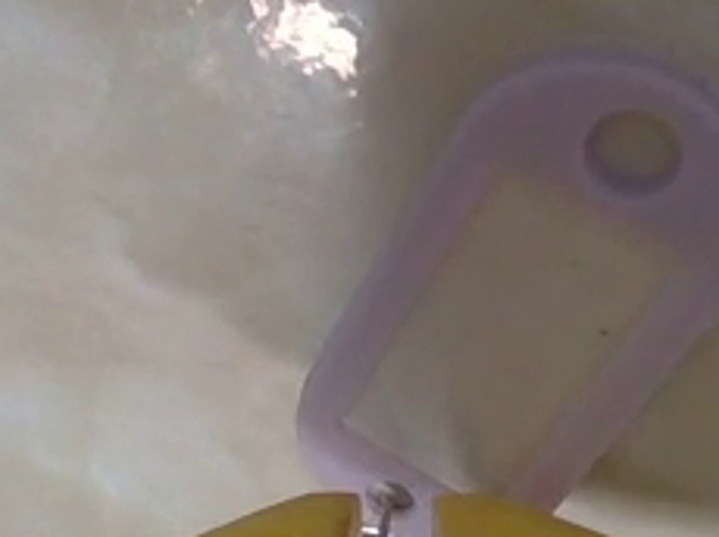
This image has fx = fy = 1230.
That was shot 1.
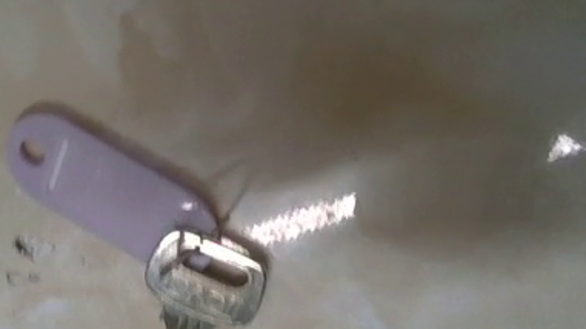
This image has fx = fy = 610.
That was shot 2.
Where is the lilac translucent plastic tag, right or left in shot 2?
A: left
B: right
A
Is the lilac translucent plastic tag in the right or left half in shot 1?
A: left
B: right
B
